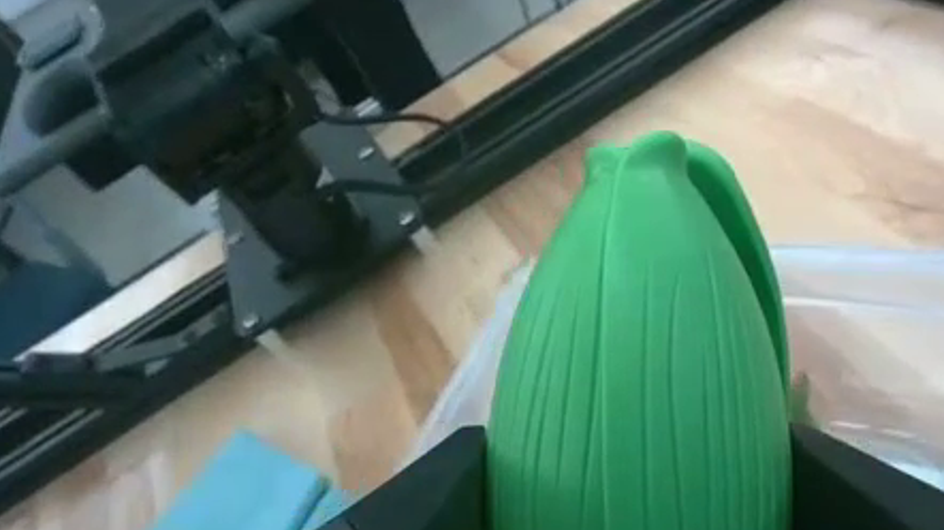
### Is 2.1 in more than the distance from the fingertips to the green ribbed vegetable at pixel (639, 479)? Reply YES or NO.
YES

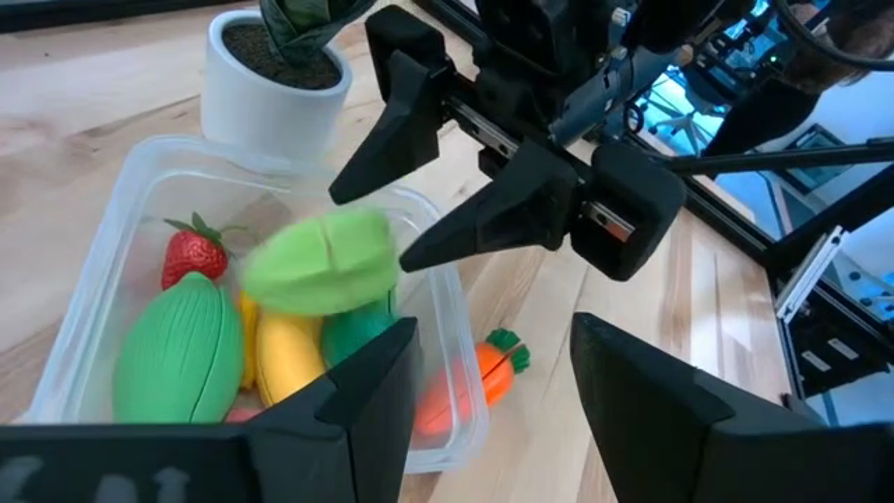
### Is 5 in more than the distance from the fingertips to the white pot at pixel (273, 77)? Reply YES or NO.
NO

